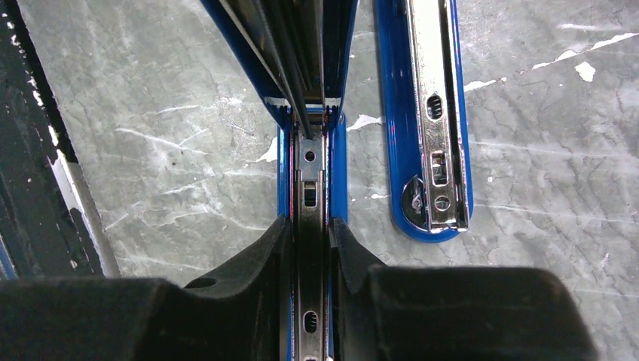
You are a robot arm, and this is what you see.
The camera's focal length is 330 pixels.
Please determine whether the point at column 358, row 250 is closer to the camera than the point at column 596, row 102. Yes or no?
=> yes
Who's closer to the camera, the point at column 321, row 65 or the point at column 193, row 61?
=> point at column 321, row 65
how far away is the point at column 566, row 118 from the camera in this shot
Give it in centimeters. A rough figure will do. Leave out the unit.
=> 14
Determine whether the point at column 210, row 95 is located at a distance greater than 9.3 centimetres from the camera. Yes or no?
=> yes
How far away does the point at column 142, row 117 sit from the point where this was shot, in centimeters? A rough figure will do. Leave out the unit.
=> 17
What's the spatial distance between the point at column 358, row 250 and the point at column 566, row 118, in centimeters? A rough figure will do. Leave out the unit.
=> 12
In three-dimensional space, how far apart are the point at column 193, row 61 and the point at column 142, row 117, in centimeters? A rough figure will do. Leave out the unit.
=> 4
